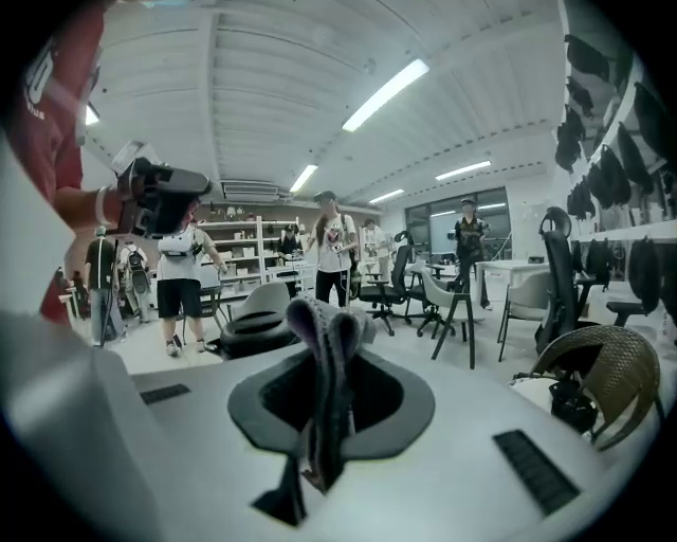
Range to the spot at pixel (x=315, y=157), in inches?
110 in

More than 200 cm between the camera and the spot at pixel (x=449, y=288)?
no

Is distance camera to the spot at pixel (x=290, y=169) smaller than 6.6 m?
yes

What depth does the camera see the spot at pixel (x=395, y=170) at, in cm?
344 cm

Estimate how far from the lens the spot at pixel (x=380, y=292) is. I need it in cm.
170 cm

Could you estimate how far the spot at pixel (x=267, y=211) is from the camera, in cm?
423 cm

